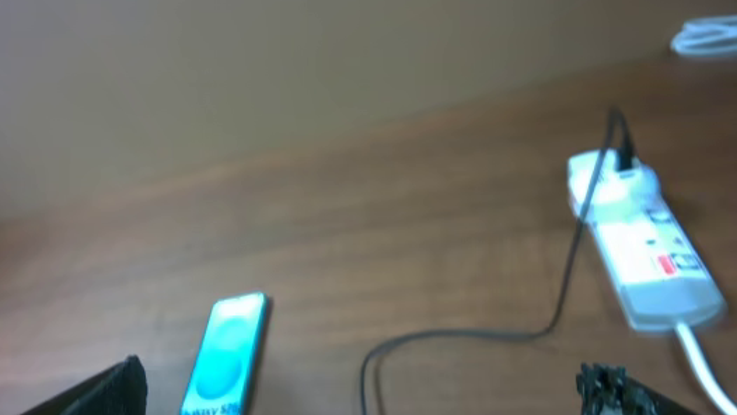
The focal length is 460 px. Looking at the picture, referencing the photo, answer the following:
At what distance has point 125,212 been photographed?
2.520 ft

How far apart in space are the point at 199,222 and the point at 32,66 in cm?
34.4

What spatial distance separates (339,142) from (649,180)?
1.445 ft

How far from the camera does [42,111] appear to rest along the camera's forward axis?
0.728 m

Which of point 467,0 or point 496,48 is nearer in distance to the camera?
point 467,0

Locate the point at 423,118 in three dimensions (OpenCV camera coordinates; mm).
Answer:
(84, -134, 694)

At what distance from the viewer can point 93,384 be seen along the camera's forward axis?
7.8 centimetres

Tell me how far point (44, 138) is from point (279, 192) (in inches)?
17.28

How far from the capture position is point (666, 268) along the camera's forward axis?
1.195 feet

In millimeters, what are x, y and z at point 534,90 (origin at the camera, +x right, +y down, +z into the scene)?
(239, -168, 659)

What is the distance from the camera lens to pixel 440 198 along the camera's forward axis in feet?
1.799

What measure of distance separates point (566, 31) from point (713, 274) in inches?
15.14

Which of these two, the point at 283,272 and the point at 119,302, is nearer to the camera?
the point at 283,272

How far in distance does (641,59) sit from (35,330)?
0.907m

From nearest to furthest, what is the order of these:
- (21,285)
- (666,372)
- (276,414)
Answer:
(666,372) → (276,414) → (21,285)

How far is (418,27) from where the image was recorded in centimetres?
62.4

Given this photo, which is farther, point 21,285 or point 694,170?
point 21,285

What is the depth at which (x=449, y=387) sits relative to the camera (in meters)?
0.372

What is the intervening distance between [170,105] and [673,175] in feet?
2.246

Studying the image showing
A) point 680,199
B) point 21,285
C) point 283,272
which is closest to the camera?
point 680,199

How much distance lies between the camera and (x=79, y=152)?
0.778 meters

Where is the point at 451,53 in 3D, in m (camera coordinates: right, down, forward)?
(0.118, -0.217, 0.648)

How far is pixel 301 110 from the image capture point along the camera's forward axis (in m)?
0.713
